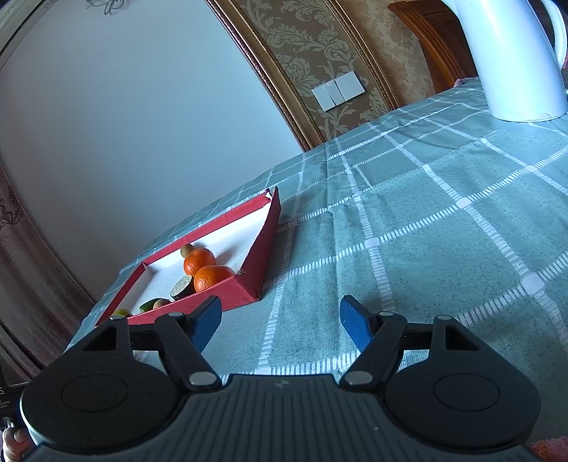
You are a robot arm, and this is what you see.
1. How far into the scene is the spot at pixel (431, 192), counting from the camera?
8.9 inches
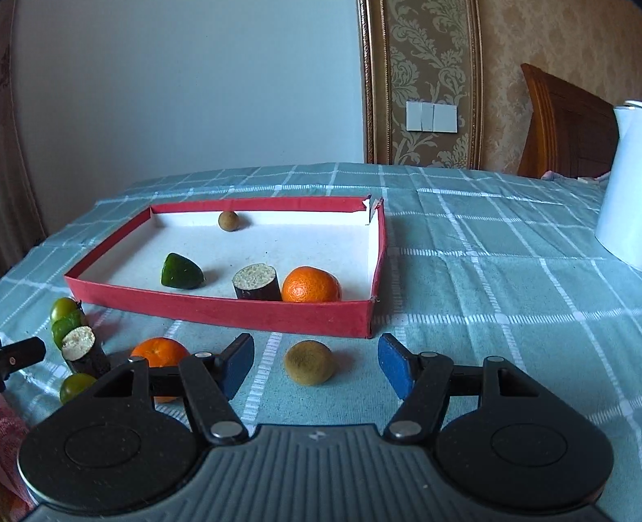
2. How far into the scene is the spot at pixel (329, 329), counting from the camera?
8.2 inches
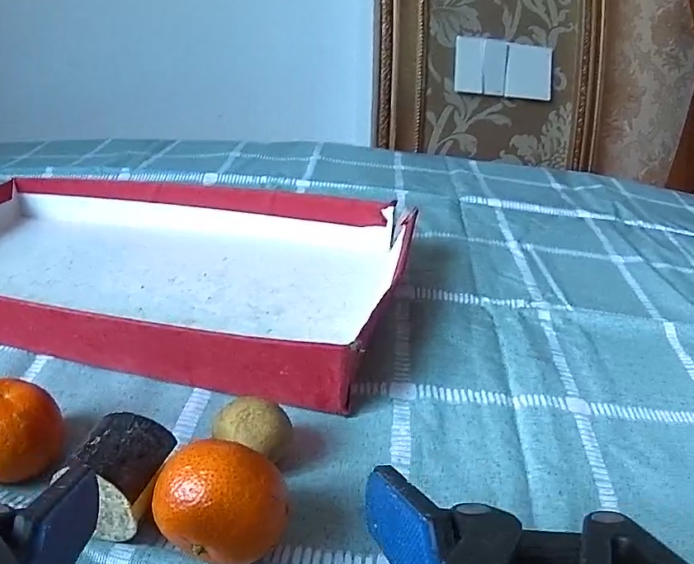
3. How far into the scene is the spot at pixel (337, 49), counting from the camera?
36.5 inches
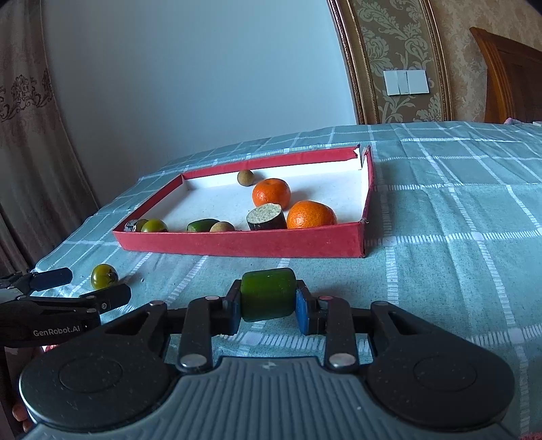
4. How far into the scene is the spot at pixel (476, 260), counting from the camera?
5.8 inches
